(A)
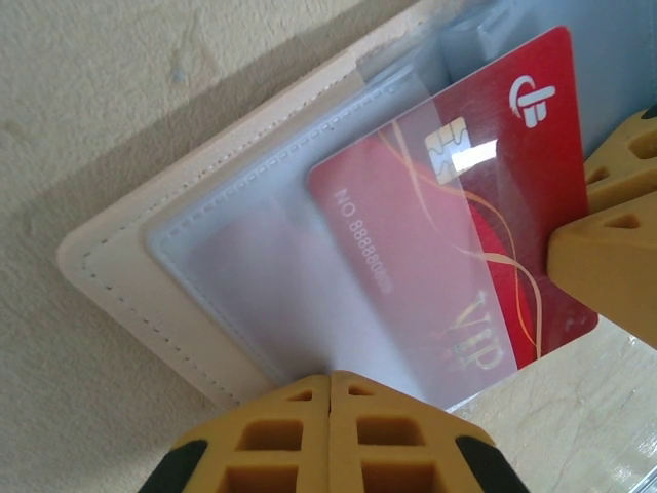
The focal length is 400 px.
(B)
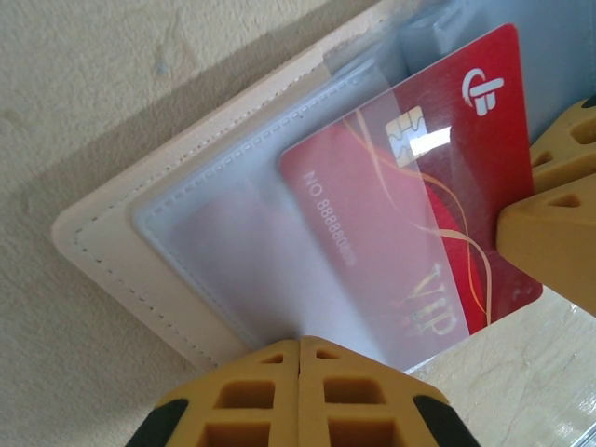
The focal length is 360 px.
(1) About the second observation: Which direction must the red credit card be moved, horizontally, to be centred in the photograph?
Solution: left
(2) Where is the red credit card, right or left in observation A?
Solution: right
